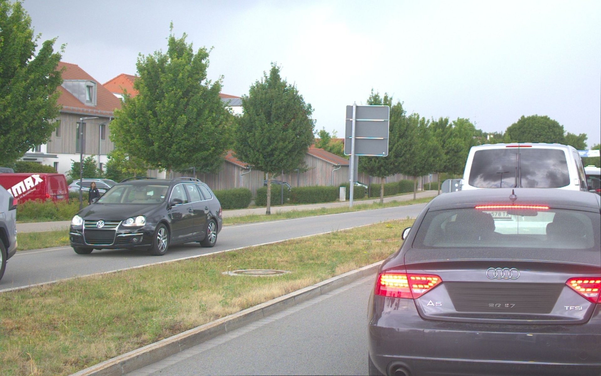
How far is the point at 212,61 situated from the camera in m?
39.7

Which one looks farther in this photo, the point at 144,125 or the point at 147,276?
the point at 144,125

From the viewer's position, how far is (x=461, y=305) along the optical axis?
601 cm

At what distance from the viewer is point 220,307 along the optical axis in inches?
446

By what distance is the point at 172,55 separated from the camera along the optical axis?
129 ft

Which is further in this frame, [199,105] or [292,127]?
[292,127]

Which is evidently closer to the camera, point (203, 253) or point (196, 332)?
point (196, 332)

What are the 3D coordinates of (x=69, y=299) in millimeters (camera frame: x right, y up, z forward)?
(-2550, -1274, 11968)

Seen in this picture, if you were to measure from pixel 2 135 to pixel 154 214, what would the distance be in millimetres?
8806

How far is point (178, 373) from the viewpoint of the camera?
8284 mm

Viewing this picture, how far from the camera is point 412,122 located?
72099 mm

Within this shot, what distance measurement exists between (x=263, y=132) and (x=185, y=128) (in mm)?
12154

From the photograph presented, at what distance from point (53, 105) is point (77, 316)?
17363 millimetres

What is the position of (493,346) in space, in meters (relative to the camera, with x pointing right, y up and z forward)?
(1.09, -0.90, 6.00)

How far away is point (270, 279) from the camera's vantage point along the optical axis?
588 inches

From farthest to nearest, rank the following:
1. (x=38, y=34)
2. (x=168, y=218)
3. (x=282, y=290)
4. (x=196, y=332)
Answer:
(x=38, y=34) → (x=168, y=218) → (x=282, y=290) → (x=196, y=332)

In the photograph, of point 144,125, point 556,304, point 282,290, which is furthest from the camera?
point 144,125

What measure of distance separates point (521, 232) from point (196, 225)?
15302mm

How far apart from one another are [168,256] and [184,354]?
35.5 feet

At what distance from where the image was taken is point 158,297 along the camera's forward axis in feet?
40.5

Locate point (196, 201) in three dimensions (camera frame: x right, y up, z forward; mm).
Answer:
(-2090, -348, 21889)

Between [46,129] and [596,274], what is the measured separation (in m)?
23.0

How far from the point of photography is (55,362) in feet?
26.7
